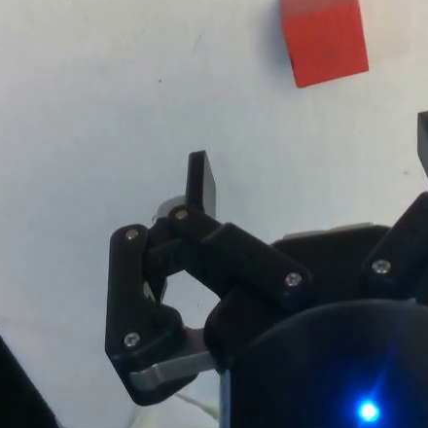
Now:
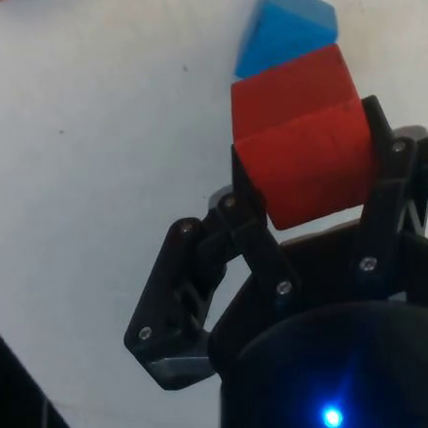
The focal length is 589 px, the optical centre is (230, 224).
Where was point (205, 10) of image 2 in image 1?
out of view
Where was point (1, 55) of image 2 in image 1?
out of view
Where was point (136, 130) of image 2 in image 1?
out of view
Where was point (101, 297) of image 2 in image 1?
[41, 189]
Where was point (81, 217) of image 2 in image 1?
[22, 95]
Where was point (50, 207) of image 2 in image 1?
out of view
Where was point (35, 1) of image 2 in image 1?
out of view
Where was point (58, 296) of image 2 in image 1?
out of view
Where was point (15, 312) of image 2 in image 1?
out of view
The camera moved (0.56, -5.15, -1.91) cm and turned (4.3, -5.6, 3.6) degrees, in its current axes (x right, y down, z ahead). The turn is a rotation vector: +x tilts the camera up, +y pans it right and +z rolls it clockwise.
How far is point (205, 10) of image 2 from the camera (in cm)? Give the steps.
Same point in image 1: out of view, so can't triangulate
Estimated depth ≈ 39.6 cm
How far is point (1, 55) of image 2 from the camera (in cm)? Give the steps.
Same point in image 1: out of view, so can't triangulate
Estimated depth ≈ 43.0 cm
